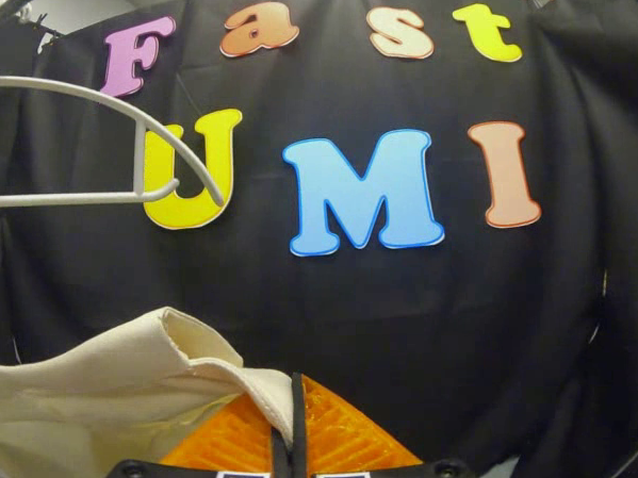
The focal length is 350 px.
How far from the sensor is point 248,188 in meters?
0.76

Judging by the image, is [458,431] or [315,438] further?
[458,431]

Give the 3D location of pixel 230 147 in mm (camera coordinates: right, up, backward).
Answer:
(-208, 248, -766)

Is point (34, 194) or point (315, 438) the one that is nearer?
point (315, 438)

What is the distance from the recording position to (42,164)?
74.9 centimetres

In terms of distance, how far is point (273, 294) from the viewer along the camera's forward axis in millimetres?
761

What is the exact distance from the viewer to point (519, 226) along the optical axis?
29.11 inches

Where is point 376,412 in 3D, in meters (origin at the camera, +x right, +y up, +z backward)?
(0.156, -0.505, -0.767)

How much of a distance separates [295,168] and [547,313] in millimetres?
784

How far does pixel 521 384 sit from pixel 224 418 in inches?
39.46

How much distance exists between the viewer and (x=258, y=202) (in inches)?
29.99

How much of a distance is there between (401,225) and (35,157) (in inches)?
41.93

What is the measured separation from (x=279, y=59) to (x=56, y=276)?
90.5cm

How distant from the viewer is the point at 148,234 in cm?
76.0

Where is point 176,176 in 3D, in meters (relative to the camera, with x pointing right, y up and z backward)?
(-0.342, 0.172, -0.758)

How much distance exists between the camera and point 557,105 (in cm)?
72.7

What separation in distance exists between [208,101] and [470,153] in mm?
670

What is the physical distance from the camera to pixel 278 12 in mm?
769

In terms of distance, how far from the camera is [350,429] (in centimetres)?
9.2

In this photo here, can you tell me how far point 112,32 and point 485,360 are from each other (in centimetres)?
160.5
